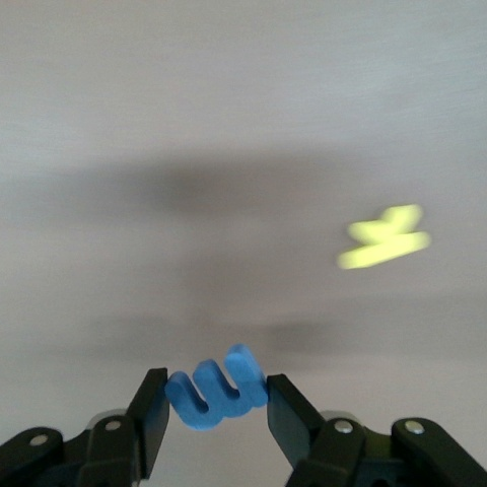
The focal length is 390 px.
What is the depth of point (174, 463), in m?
0.241
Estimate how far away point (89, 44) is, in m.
0.182
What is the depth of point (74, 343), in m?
0.227
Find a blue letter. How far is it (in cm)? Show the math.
Location: (216, 392)
Edge pixels: (175, 409), (261, 369)
Span in the image = √((261 - 175)² + (409 - 369)²) = 95 px
Real span ≈ 3.4 cm
Depth = focal length × real span / span in the image = 390 × 3.4 / 95 = 14.0 cm
